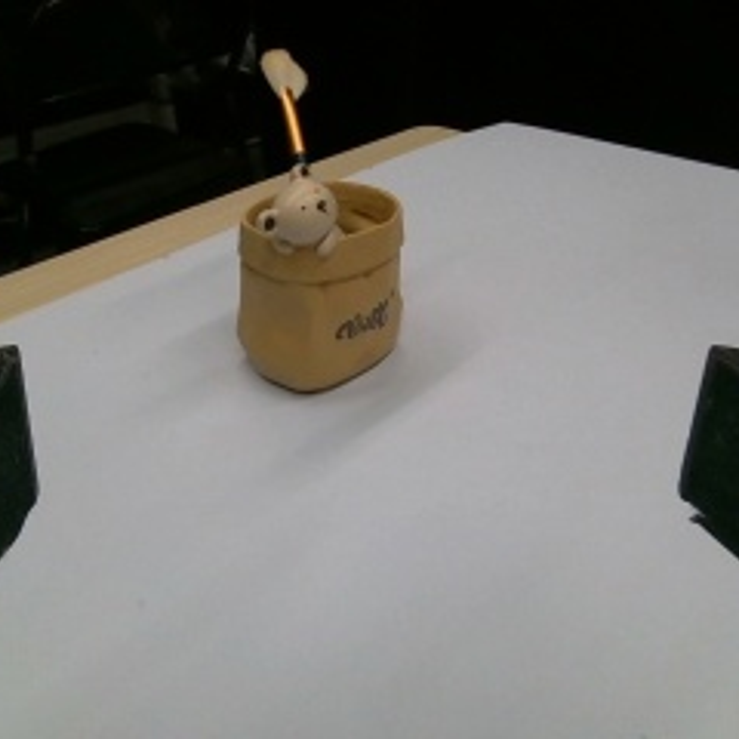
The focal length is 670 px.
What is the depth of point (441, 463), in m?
0.284
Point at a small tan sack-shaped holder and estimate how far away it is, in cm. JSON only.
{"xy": [318, 300], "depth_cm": 29.6}
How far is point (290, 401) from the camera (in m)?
0.322
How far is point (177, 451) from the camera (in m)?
0.298
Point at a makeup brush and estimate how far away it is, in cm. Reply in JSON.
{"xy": [284, 75], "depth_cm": 33.6}
